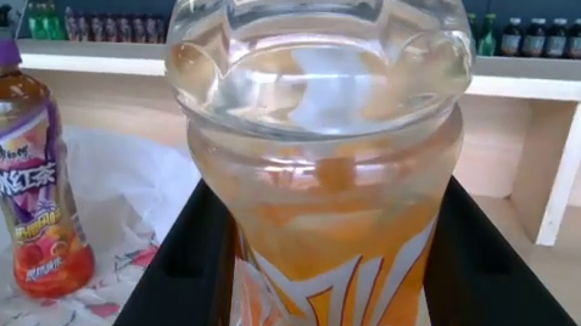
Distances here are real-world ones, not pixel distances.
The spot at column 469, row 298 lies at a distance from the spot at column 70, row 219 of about 14.0in.
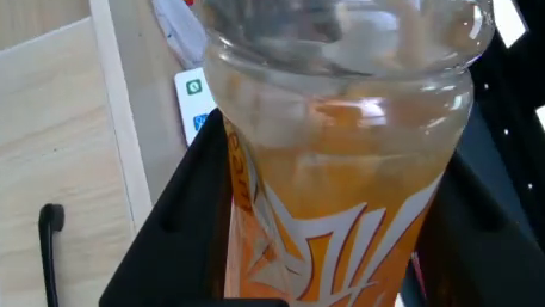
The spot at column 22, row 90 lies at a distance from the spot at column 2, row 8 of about 34.4in.
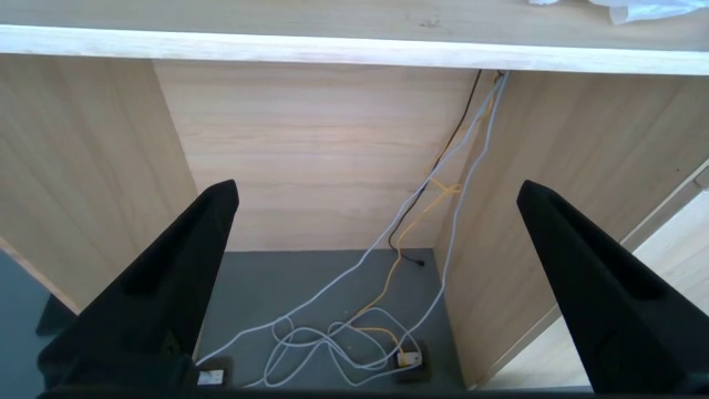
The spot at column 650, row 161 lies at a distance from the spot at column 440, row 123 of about 19.0in.
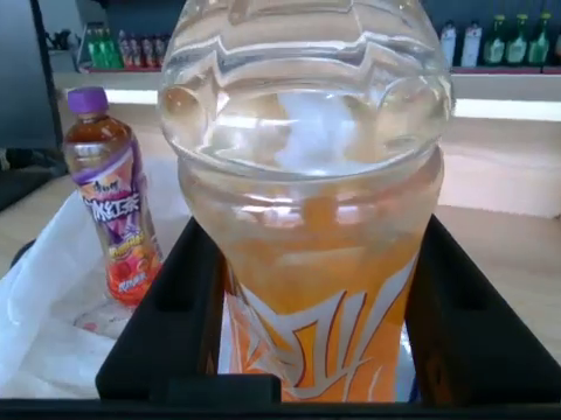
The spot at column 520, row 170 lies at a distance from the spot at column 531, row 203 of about 2.0in.
